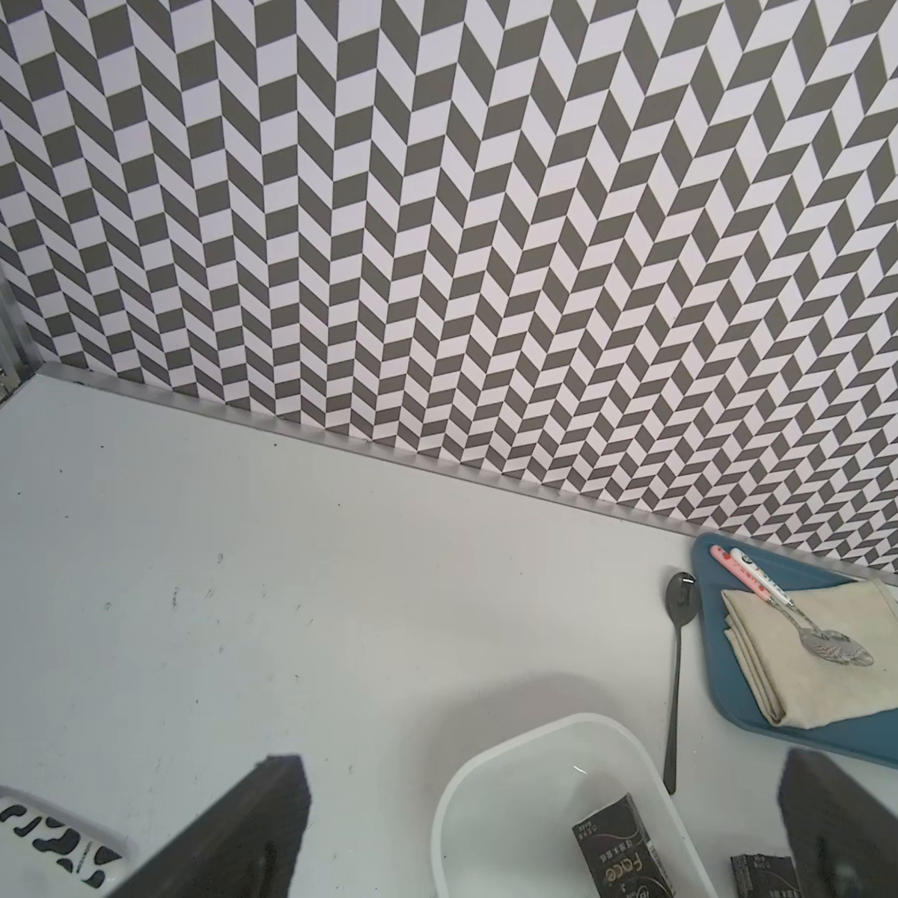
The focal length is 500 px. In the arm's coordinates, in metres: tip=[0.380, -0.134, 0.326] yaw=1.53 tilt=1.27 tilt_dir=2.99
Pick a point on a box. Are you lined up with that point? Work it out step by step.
Box: pixel (442, 810)
Spot straight below the gripper: below the image
Offset right in the image: about 0.045 m
Offset up in the image: about 0.049 m
Image right, in the arm's axes = (cos(yaw), sin(yaw)) = (cos(1.53), sin(1.53)) = (0.041, 0.999)
Image up, in the arm's axes = (-sin(yaw), cos(yaw)) = (-0.999, 0.041)
Move = offset right * image right + offset up * image up = 0.045 * (0.041, 0.999) + 0.049 * (-0.999, 0.041) = (-0.047, 0.047) m
Goal = tip + move = (0.380, -0.134) + (-0.047, 0.047) = (0.333, -0.087) m
Length of the move = sqrt((-0.047)^2 + 0.047^2) = 0.066 m
Lined up (within 0.02 m)? 0.066 >= 0.02, so no
